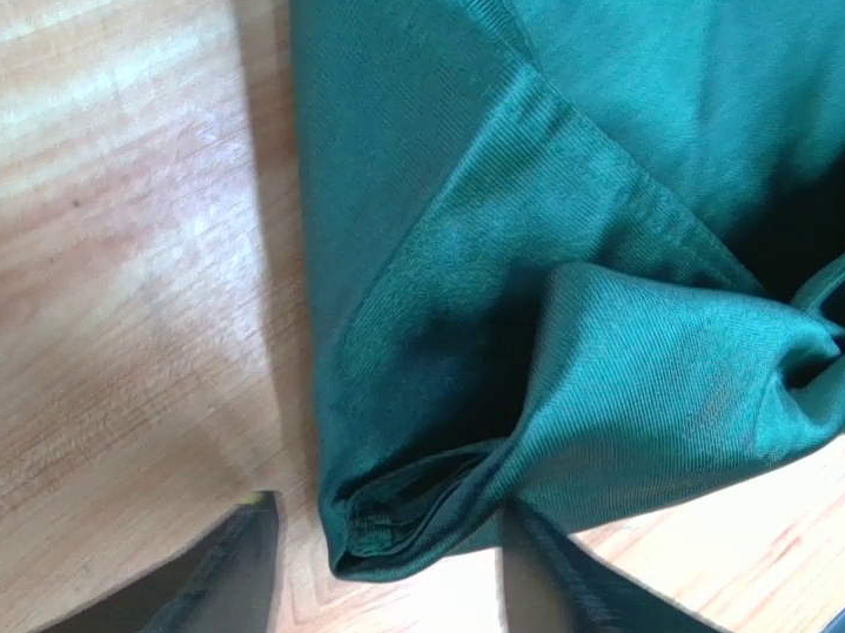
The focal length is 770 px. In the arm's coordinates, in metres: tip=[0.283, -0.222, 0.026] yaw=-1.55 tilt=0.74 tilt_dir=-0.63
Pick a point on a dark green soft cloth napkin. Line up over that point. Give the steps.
Dark green soft cloth napkin: at (656, 186)
Spot straight below the gripper: (359, 492)
Offset right in the image ≈ 0.077 m
Offset up in the image ≈ 0.062 m
Image right, in the arm's axes = (cos(yaw), sin(yaw)) = (cos(-1.55), sin(-1.55)) = (0.021, -1.000)
Image up, in the arm's axes = (-sin(yaw), cos(yaw)) = (1.000, 0.021)
Move = offset right · image right + offset up · image up = 0.077 · (0.021, -1.000) + 0.062 · (1.000, 0.021) = (0.064, -0.076) m
Target = tip + move = (0.283, -0.222) + (0.064, -0.076) = (0.347, -0.298) m
Distance to move = √(0.064² + (-0.076)²) = 0.099 m
Lined up before the move (within 0.02 m)? 0.099 ≥ 0.02, so no
